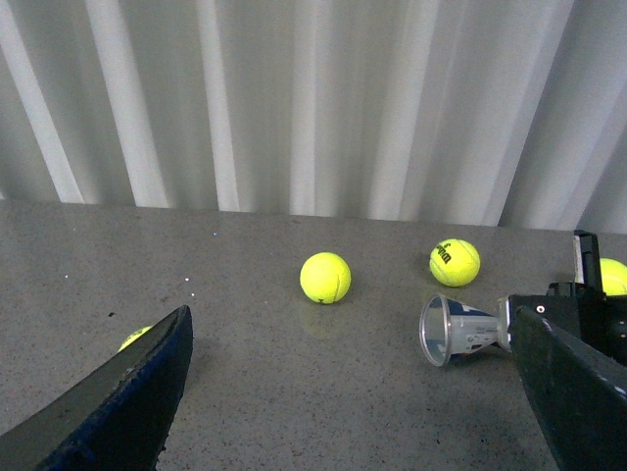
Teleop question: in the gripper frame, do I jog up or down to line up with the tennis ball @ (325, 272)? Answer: down
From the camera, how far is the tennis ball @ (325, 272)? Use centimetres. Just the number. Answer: 49.7
